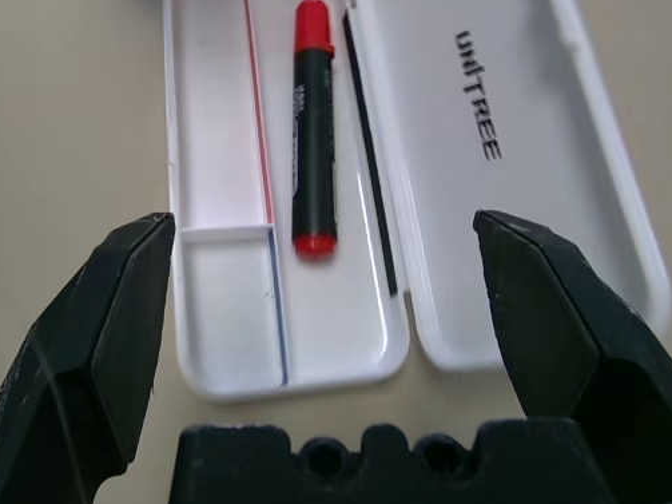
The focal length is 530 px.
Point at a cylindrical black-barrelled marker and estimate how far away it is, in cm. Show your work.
Location: (315, 137)
Edge pixels: (294, 129), (333, 129)
Size in pixels = 333 - 294 = 39 px
True size: about 1.7 cm
Depth = focal length * true size / size in pixels = 530 * 1.7 / 39 = 23.1 cm
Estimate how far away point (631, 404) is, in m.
0.075
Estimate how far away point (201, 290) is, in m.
0.209
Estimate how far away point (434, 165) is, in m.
0.211
